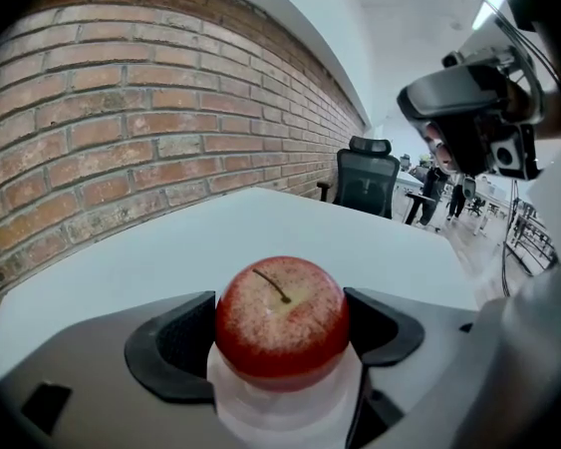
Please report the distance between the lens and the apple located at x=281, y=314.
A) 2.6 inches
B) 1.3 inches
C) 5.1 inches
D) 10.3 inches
A) 2.6 inches
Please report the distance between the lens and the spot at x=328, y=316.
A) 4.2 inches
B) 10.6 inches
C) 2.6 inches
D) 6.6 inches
C) 2.6 inches
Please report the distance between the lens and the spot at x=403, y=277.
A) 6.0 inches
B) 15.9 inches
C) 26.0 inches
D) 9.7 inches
A) 6.0 inches
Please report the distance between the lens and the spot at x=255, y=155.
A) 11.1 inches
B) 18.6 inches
B) 18.6 inches
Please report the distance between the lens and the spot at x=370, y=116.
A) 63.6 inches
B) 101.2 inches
A) 63.6 inches
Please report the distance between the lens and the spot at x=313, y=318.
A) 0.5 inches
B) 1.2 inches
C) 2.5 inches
C) 2.5 inches
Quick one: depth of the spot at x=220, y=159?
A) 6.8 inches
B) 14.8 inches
B) 14.8 inches
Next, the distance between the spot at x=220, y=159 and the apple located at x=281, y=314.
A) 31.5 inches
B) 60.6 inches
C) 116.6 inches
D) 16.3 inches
D) 16.3 inches
